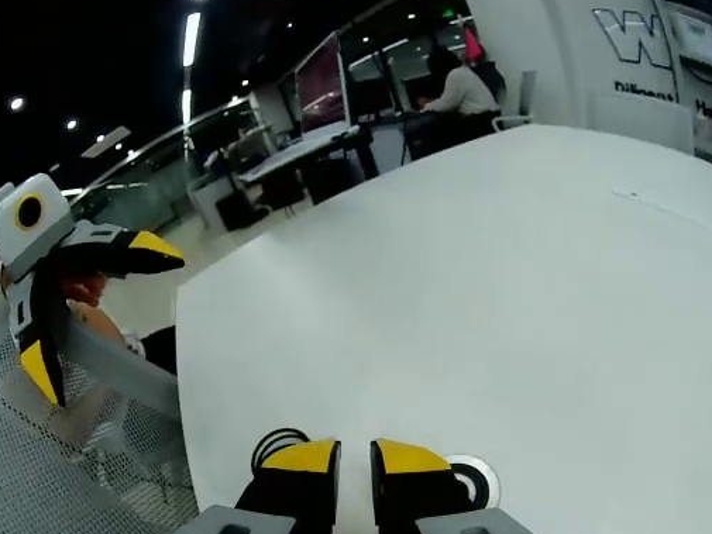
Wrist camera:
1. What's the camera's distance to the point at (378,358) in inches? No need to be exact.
The depth is 8 inches.
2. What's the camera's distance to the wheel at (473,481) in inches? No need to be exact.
The depth is 4 inches.
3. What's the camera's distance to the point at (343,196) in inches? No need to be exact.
The depth is 23 inches.
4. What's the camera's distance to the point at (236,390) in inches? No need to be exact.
The depth is 8 inches.
